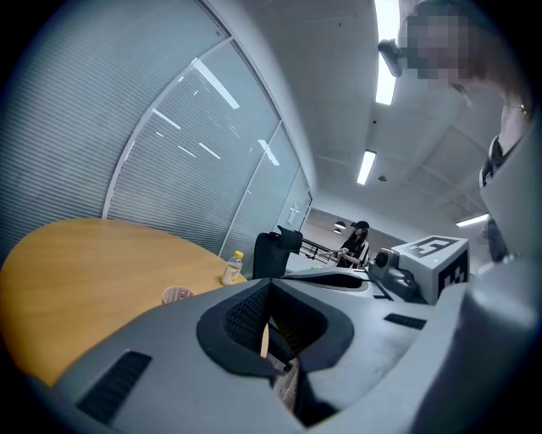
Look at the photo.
3D dist the spot at column 227, row 202 to the spot at column 246, row 273 (cm)	131
line length the spot at column 274, row 193 to the spot at column 318, row 131 (cm)	186
which farther the spot at column 227, row 202 or the spot at column 318, row 131	spot at column 318, row 131
camera depth of the spot at column 185, row 254 (cm)	63
the spot at column 246, row 273 depth estimate (cm)	199
nearer the camera, the spot at column 265, row 102 or the spot at column 274, row 193	spot at column 265, row 102
